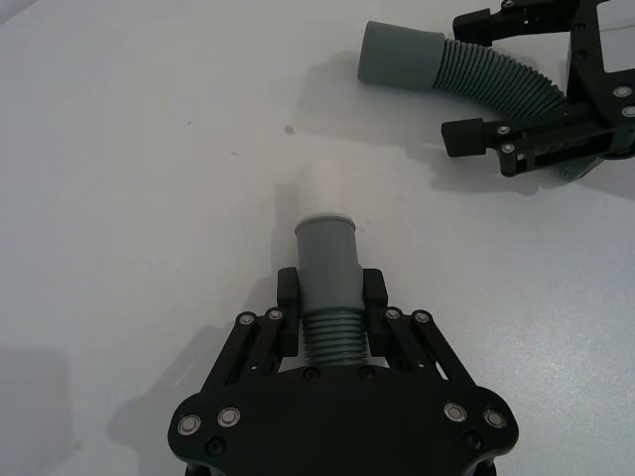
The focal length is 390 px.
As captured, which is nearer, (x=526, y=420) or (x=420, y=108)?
(x=526, y=420)

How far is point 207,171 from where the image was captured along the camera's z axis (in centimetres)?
18.7

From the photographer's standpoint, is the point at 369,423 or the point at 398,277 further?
the point at 398,277

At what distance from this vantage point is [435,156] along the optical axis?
0.654 ft

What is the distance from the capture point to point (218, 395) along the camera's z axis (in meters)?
0.10

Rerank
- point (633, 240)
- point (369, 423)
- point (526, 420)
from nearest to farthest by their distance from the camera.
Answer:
point (369, 423)
point (526, 420)
point (633, 240)

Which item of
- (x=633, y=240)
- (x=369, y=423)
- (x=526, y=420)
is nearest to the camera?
(x=369, y=423)

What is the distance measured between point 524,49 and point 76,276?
0.889 ft

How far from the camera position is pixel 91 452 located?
141 mm

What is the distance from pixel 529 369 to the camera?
162mm

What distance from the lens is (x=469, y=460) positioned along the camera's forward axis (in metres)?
0.08

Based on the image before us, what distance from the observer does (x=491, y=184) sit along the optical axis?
7.68 inches

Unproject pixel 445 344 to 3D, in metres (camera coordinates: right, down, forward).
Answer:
(0.041, 0.033, 0.123)

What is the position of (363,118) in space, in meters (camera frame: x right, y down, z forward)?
(0.025, -0.064, 0.205)

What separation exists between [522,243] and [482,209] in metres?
0.02

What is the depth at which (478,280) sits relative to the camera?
17.6cm

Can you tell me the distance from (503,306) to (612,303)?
0.05 meters

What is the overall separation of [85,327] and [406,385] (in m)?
0.13

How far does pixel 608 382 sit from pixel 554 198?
8.7 centimetres

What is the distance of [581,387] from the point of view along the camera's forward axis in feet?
0.53

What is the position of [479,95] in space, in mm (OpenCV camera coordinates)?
(86, -76, 205)

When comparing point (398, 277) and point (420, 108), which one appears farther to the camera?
point (420, 108)

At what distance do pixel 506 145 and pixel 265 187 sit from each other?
0.343 ft
